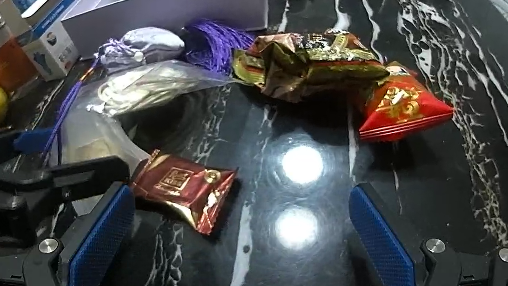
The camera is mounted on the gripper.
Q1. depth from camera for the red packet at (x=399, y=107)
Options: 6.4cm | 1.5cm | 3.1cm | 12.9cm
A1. 12.9cm

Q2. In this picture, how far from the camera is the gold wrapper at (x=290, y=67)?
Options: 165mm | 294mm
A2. 165mm

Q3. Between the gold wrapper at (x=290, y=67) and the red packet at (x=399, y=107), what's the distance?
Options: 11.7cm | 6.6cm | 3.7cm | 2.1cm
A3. 6.6cm

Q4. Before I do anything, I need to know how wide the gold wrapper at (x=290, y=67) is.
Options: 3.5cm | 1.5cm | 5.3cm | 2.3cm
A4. 3.5cm

